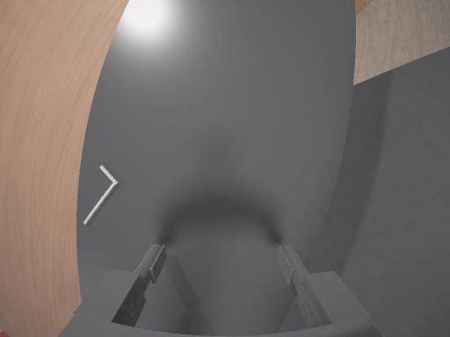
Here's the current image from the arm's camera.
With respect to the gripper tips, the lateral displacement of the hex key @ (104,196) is ten centimetres left.
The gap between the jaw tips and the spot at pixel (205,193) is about five centimetres.
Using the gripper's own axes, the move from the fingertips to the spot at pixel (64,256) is seventeen centimetres left, three centimetres down and one centimetre forward.
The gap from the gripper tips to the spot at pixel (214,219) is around three centimetres.
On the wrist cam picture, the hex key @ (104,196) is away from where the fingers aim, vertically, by four centimetres up.
